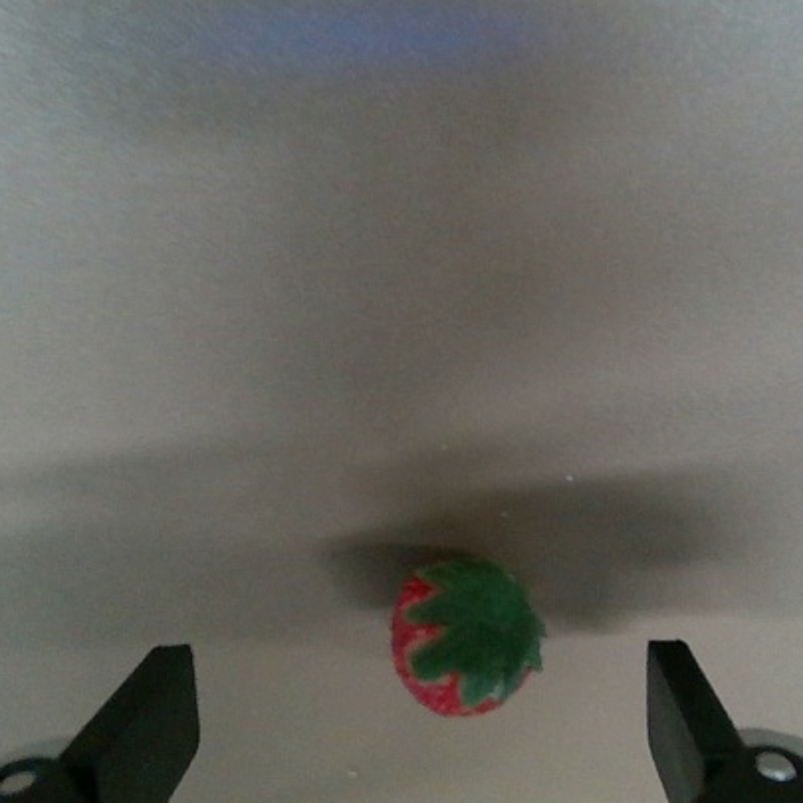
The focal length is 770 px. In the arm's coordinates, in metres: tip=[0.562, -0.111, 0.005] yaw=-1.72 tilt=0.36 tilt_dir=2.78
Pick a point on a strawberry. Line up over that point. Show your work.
Strawberry: pixel (470, 633)
Where the gripper would land: (422, 653)
Gap right in the image ≈ 0.011 m
Gap up in the image ≈ 0.010 m
Image right, in the arm's axes = (cos(yaw), sin(yaw)) = (cos(-1.72), sin(-1.72)) = (-0.149, -0.989)
Image up, in the arm's axes = (-sin(yaw), cos(yaw)) = (0.989, -0.149)
Move = gap right × image right + gap up × image up = 0.011 × (-0.149, -0.989) + 0.010 × (0.989, -0.149) = (0.008, -0.012) m
Goal = tip + move = (0.562, -0.111) + (0.008, -0.012) = (0.570, -0.123) m
Length of the move = √(0.008² + (-0.012)²) = 0.014 m
Lined up to begin with (within 0.02 m)? 0.014 < 0.02, so yes
